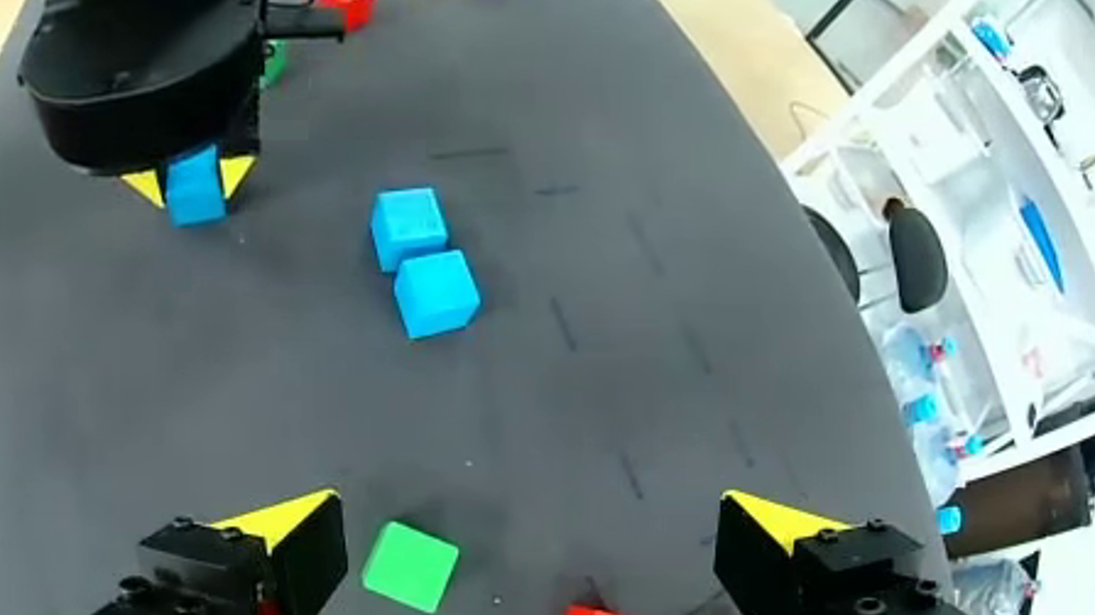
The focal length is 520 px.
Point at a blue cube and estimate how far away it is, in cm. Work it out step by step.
Pixel: (405, 219)
Edge pixels: (372, 236), (440, 214)
Apparent size = sqrt((440 - 372)^2 + (236 - 214)^2) = 71 px
Real size: about 3.5 cm
Depth = focal length * real size / apparent size = 520 * 3.5 / 71 = 25.6 cm
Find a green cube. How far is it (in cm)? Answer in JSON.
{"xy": [412, 567], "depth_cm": 17.9}
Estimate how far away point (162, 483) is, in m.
0.173
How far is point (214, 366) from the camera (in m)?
0.204
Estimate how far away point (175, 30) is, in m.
0.086
